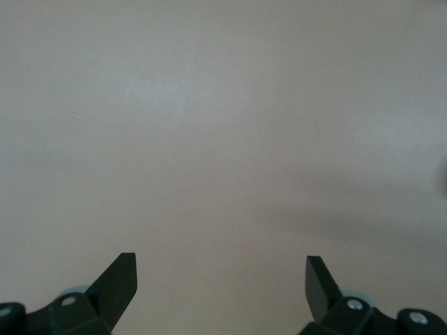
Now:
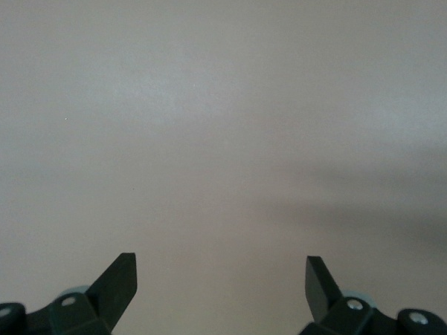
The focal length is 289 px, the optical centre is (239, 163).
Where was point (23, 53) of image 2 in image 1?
[43, 53]
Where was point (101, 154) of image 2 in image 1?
[110, 152]
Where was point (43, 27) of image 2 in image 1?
[64, 31]
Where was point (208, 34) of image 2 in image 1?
[219, 46]
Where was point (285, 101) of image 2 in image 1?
[288, 113]
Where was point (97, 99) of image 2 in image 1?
[110, 100]
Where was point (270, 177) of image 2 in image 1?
[269, 184]
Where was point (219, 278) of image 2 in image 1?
[214, 278]
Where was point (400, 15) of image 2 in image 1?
[401, 39]
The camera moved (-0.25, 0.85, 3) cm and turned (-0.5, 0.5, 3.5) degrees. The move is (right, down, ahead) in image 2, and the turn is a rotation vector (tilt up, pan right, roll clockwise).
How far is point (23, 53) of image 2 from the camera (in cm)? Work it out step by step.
Match in image 1: (43, 53)
Lens distortion: small
Corrected for the turn = (43, 53) rotated by (0.5, -0.5, -3.5) degrees = (32, 62)
Disparity in x = 32 - 23 = 9 px, too small to triangulate
Depth: about 60.7 cm
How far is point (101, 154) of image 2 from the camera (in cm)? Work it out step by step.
Match in image 1: (110, 152)
Lens distortion: small
Corrected for the turn = (110, 152) rotated by (0.5, -0.5, -3.5) degrees = (106, 157)
Disparity in x = 106 - 101 = 5 px, too small to triangulate
Depth: about 62.3 cm
